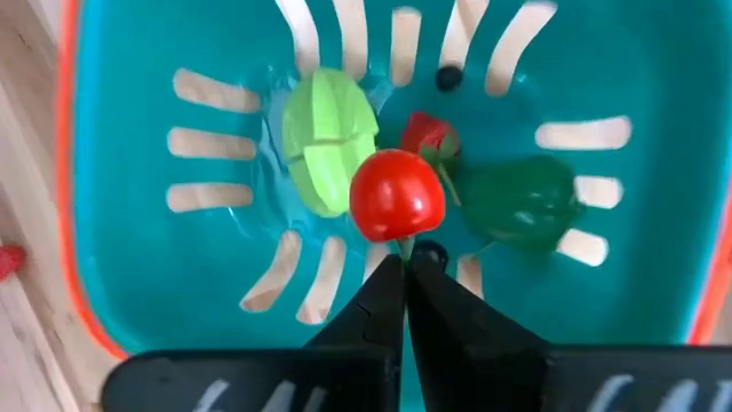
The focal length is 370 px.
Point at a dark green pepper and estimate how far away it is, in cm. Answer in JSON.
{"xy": [522, 206], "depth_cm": 17.1}
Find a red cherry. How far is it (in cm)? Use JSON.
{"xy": [397, 193], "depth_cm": 9.8}
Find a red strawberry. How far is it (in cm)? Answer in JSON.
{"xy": [12, 252], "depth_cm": 22.4}
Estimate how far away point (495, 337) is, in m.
0.06
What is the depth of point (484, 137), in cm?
20.1
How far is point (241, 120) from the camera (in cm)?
20.7
